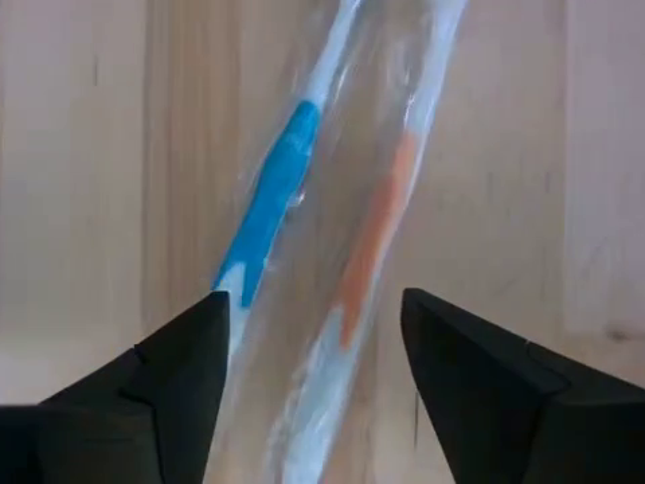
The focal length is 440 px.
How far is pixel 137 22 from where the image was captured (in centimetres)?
13.8

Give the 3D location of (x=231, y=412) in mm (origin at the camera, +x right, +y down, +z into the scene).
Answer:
(-27, 50, 128)

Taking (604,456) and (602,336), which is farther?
(602,336)

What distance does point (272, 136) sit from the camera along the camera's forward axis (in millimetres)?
128

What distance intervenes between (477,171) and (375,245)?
0.033m

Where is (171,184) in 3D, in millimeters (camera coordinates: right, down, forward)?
(-48, -18, 135)

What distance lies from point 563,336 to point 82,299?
14.2cm

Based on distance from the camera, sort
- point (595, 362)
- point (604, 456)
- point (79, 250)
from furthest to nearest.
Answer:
point (79, 250), point (595, 362), point (604, 456)

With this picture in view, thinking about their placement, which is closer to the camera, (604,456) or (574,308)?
(604,456)

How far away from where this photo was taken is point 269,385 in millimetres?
126

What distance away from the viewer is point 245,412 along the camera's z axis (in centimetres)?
12.7

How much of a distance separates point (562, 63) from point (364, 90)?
0.165ft

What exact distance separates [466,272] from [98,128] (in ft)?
0.404

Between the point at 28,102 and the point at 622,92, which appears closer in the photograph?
the point at 622,92

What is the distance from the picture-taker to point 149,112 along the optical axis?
5.38 inches

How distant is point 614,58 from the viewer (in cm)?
11.6

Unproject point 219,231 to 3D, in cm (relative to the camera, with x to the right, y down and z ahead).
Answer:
(-3.1, -0.3, 13.1)

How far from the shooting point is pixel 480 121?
120 millimetres

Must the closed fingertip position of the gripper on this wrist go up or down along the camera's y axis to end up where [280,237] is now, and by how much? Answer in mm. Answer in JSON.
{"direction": "up", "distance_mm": 19}

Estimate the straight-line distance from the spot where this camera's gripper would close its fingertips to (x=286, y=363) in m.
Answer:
0.025

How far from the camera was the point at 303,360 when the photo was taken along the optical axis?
0.124m

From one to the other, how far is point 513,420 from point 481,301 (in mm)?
52

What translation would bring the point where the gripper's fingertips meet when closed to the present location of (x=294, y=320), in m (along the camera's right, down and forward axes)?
(-0.008, 0.005, 0.014)

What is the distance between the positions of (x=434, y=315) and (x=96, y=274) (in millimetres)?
108

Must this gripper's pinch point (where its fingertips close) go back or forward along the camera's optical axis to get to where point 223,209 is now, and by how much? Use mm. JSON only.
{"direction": "forward", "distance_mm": 21}

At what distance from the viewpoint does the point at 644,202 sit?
11.4 cm

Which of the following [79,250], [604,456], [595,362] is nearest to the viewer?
[604,456]
